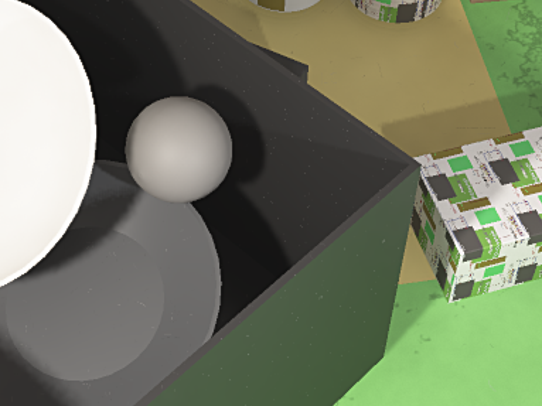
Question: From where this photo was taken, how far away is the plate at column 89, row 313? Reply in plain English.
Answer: Somewhere near 87.3cm.

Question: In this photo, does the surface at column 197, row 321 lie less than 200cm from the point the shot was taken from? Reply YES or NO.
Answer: YES

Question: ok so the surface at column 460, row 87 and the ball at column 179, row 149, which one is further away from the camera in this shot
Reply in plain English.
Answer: the surface at column 460, row 87

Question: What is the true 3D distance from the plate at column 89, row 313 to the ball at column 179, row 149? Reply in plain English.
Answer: It's about 13.0cm.

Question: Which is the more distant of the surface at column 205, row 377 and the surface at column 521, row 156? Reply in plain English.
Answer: Looks like the surface at column 521, row 156.

